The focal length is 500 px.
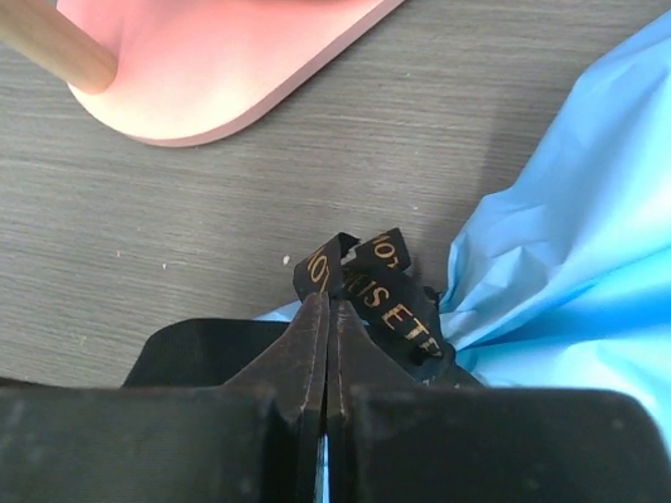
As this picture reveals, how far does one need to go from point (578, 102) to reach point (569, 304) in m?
0.078

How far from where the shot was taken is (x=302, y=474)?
5.6cm

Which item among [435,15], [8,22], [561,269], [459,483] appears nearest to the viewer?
[459,483]

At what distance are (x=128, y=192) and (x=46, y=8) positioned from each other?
0.112 meters

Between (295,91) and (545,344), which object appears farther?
(295,91)

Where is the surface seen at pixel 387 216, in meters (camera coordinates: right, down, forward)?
(0.030, -0.020, 0.285)

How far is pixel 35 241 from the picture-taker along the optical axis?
33.3 cm

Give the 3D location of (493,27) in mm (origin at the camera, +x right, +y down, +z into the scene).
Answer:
(92, -131, 287)

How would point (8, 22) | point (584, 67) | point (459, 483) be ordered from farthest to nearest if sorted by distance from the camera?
point (584, 67) > point (8, 22) > point (459, 483)

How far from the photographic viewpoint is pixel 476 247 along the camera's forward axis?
0.655 feet

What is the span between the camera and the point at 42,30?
252 mm

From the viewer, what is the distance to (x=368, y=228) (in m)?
0.286

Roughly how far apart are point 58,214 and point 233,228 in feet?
0.421

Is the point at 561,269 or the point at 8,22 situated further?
the point at 8,22

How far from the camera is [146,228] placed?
1.037ft

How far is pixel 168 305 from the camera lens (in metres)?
0.306

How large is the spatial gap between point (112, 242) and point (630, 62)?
0.969ft

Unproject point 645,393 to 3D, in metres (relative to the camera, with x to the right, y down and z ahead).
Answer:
(0.105, 0.048, 0.165)

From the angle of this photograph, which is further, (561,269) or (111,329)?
(111,329)

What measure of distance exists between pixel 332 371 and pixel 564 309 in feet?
0.402

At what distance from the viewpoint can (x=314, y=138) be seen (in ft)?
0.987

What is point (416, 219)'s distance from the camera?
0.922ft

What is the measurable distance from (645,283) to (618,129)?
53 millimetres
